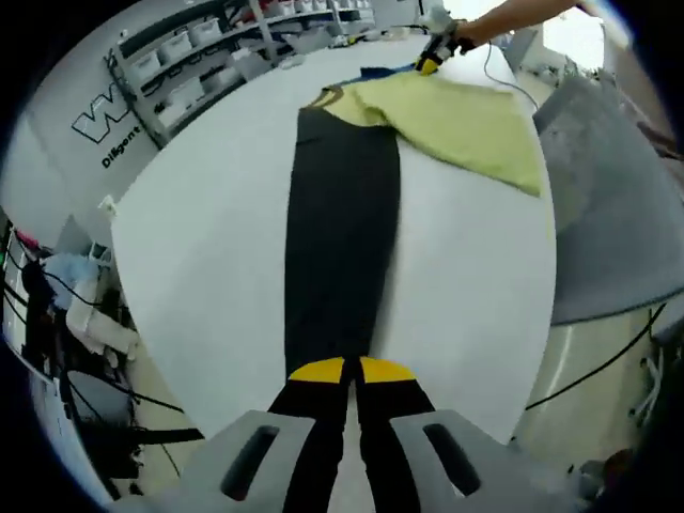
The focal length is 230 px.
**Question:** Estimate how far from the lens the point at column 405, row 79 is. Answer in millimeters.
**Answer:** 393 millimeters

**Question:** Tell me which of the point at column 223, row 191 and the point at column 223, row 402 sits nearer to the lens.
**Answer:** the point at column 223, row 402

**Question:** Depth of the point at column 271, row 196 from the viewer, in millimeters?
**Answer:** 259 millimeters

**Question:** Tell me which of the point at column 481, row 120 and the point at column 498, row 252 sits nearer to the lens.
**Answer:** the point at column 498, row 252

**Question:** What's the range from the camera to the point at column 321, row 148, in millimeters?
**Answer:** 287 millimeters

